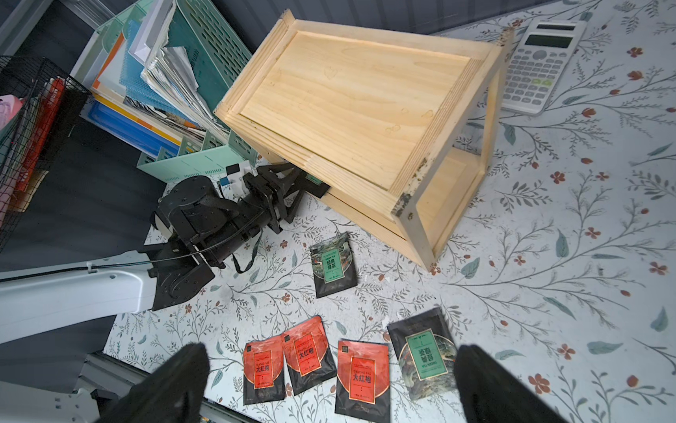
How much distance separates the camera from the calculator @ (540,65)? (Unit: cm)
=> 42.8 centimeters
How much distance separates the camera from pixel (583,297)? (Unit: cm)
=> 32.4 centimeters
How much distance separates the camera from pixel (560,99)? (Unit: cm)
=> 41.1 centimeters
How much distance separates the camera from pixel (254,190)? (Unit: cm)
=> 43.3 centimeters
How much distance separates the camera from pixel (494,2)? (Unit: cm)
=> 51.1 centimeters
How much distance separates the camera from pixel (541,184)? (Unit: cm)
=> 38.3 centimeters
